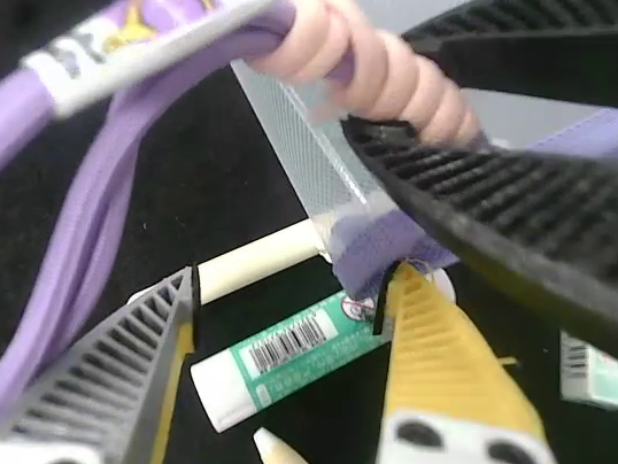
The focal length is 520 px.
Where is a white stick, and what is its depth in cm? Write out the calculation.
Pixel: (253, 257)
Opposite edges: (248, 243), (263, 278)
Apparent size = sqrt((263 - 248)^2 + (278 - 243)^2) = 38 px
True size ≈ 1.4 cm
Depth = focal length * true size / apparent size = 520 * 1.4 / 38 = 19.2 cm
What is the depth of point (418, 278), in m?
0.120
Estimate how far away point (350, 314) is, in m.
0.181
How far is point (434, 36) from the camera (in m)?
0.119
